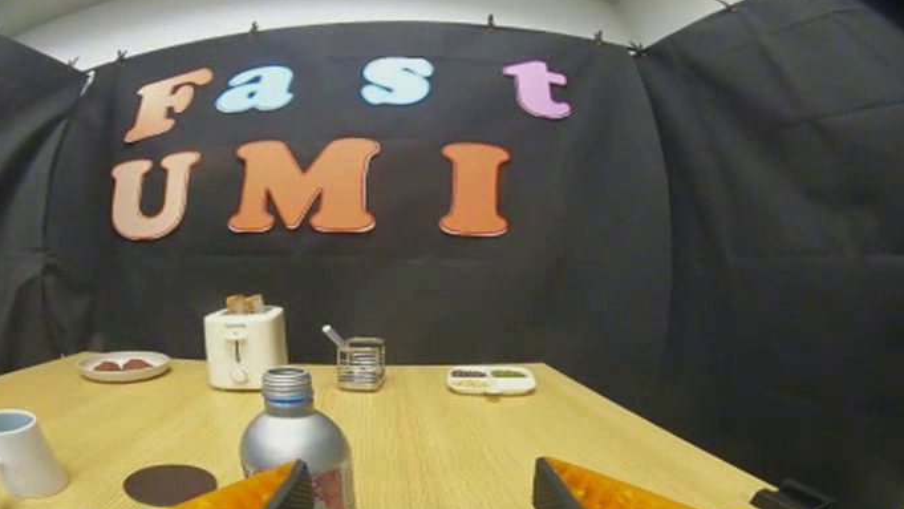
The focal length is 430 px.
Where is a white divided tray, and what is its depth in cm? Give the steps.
Location: (490, 380)
Endpoints: (446, 380), (535, 380)
Size in the image = 535 - 446 = 89 px
True size ≈ 15.7 cm
Distance from the camera = focal length · true size / size in the image = 430 · 15.7 / 89 = 75.9 cm
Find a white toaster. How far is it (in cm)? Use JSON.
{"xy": [246, 343], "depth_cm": 69.8}
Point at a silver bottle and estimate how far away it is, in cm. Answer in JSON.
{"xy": [294, 433], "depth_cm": 20.2}
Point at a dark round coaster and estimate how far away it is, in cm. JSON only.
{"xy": [169, 484], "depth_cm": 35.6}
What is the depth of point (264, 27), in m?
0.96
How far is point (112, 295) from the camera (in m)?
0.97
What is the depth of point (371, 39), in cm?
93.6
